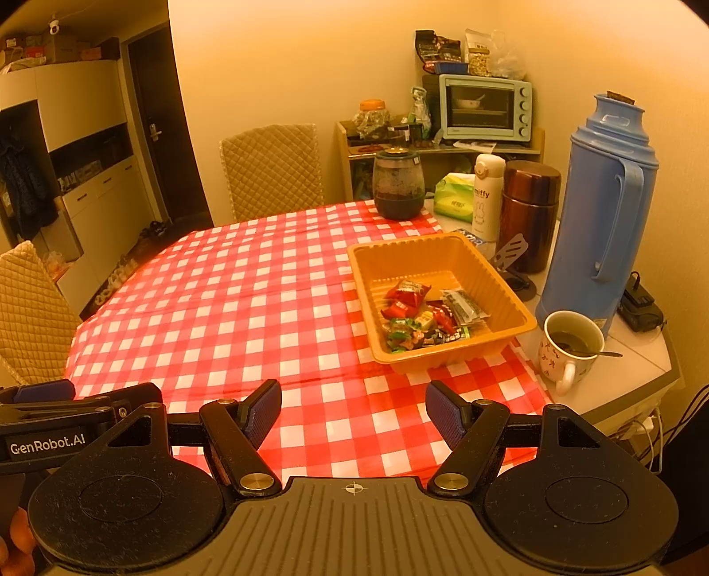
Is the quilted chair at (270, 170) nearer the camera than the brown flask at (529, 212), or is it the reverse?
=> brown flask
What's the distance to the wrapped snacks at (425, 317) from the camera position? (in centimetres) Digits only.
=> 48.3
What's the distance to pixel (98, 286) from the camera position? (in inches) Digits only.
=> 79.6
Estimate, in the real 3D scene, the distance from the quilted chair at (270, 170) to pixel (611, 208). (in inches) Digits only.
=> 51.9
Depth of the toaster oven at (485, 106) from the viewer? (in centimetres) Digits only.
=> 117.2
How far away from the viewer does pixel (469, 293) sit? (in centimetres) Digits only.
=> 52.9
